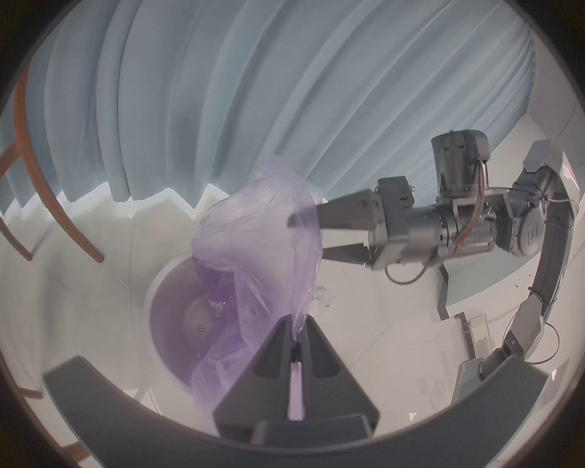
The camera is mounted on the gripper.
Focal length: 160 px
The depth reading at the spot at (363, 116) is 47 centimetres.
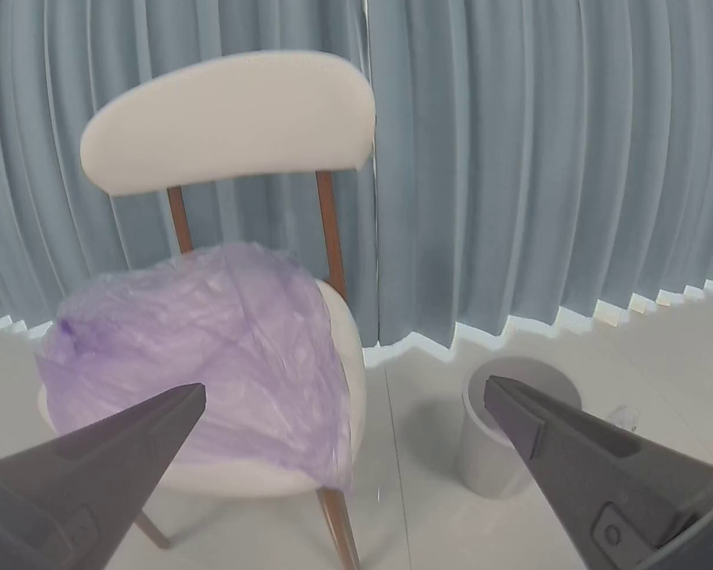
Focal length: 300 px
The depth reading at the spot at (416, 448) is 67 centimetres.
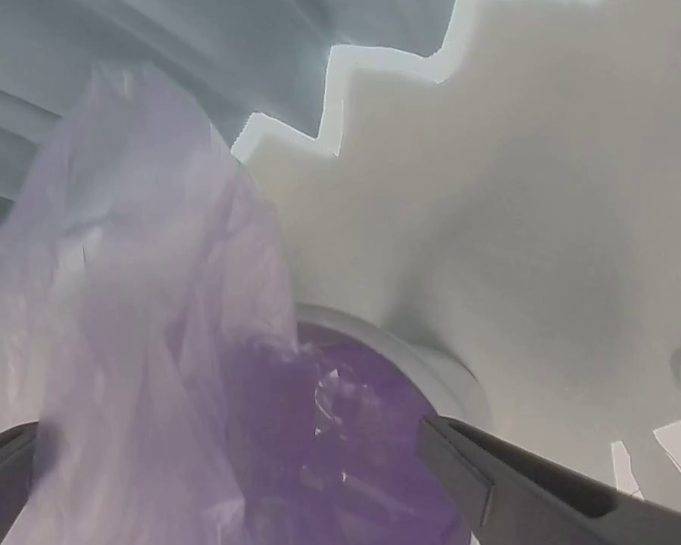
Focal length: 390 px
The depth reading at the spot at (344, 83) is 51 centimetres.
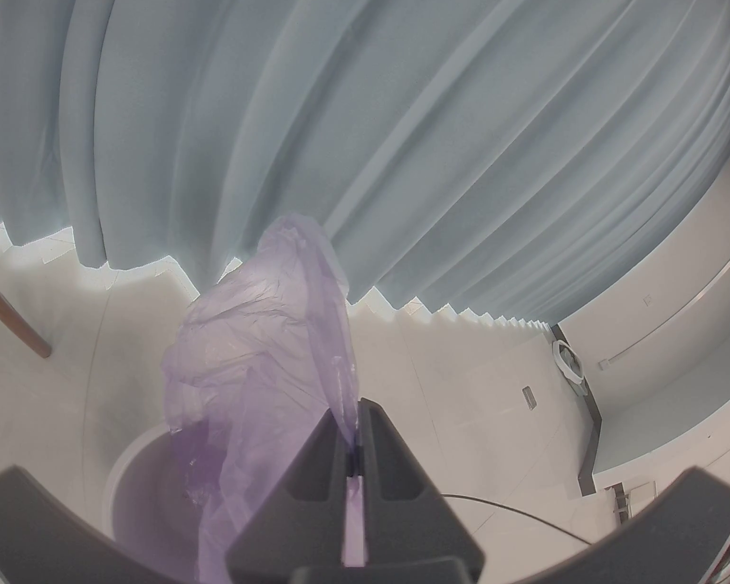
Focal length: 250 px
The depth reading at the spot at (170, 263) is 45 centimetres.
